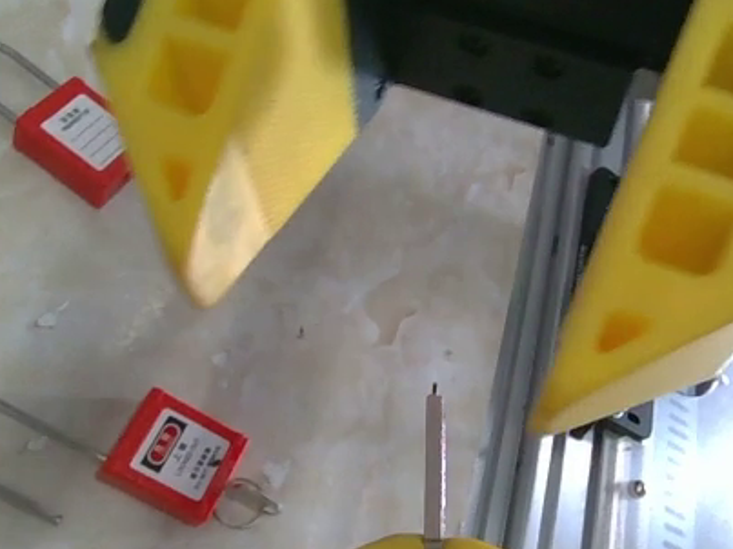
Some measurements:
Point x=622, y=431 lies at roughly 43 centimetres from the camera.
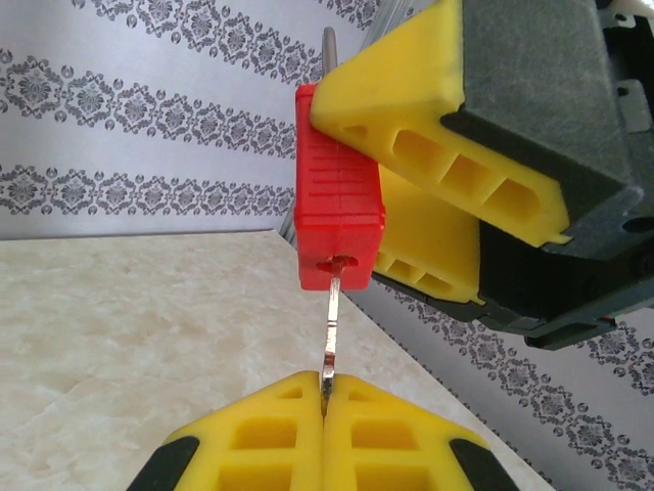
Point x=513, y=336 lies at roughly 65 centimetres from the camera.
